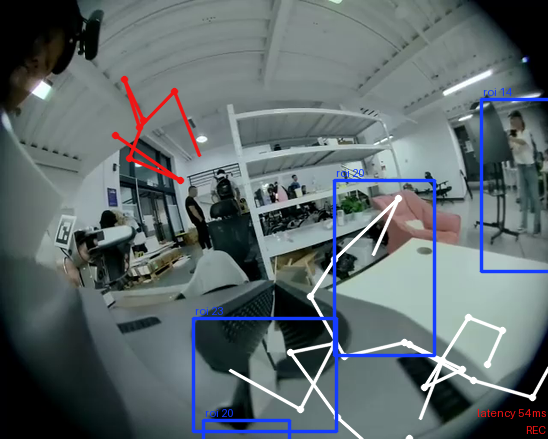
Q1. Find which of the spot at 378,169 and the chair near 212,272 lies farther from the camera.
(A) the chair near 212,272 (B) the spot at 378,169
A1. (B)

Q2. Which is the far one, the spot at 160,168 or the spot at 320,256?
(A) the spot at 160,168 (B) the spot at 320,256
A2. (A)

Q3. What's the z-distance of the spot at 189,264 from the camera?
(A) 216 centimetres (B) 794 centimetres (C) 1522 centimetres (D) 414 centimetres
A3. (A)

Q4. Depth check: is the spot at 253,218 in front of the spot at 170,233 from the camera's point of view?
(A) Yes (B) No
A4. (A)

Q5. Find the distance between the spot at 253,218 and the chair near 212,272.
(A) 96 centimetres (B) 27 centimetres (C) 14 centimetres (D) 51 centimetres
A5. (D)

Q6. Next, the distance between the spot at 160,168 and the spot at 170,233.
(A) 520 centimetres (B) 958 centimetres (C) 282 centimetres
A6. (C)

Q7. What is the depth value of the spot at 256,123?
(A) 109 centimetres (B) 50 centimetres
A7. (A)

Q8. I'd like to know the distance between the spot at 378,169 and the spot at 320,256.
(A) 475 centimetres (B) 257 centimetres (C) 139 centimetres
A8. (C)

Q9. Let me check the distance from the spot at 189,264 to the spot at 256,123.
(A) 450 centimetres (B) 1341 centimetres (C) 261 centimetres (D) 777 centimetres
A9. (C)

